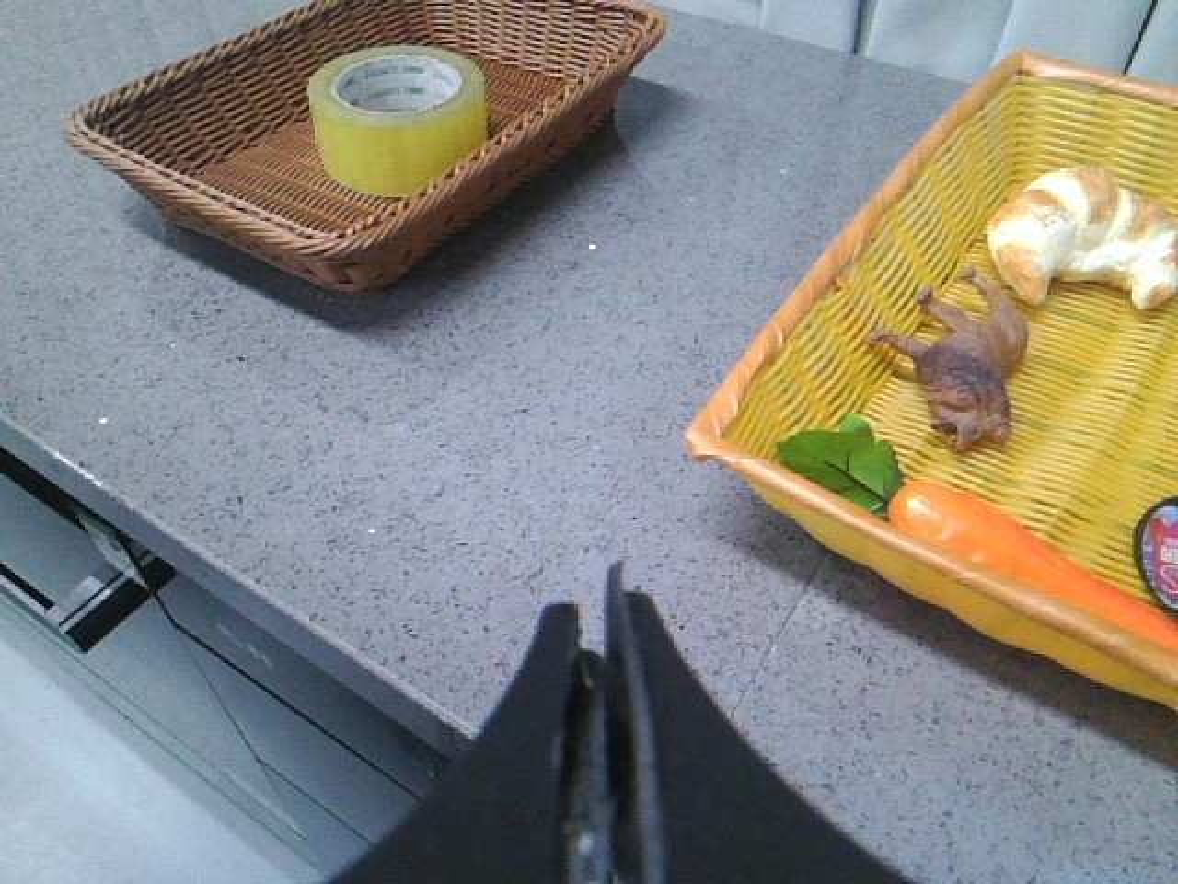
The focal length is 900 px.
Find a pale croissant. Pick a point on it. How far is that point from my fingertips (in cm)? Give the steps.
Where the fingertips would meet: pixel (606, 669), depth ≈ 11.7 cm
Pale croissant: pixel (1077, 225), depth ≈ 48.0 cm
Ahead = object depth - fingertip depth = 48.0 - 11.7 = 36.3 cm
Right of the fingertips ≈ 25.6 cm
Down from the fingertips ≈ -13.4 cm
Straight-line distance = √(ahead² + right² + down²) = √(36.3² + 25.6² + (-13.4)²) = 46.4 cm
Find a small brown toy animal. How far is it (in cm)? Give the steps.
Location: (963, 369)
Edges: (919, 291), (1010, 414)
Apparent size = √((1010 - 919)² + (414 - 291)²) = 153 px
Real size ≈ 7.2 cm
Distance = focal length × real size / apparent size = 900 × 7.2 / 153 = 42.4 cm
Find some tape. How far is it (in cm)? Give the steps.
Location: (398, 111)
Edges: (314, 127), (485, 112)
Apparent size = √((485 - 314)² + (127 - 112)²) = 172 px
Real size ≈ 10.6 cm
Distance = focal length × real size / apparent size = 900 × 10.6 / 172 = 55.5 cm
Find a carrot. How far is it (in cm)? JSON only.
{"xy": [939, 514], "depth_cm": 35.5}
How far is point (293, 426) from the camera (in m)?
0.457
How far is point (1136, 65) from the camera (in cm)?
63.7
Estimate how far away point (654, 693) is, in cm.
8.7
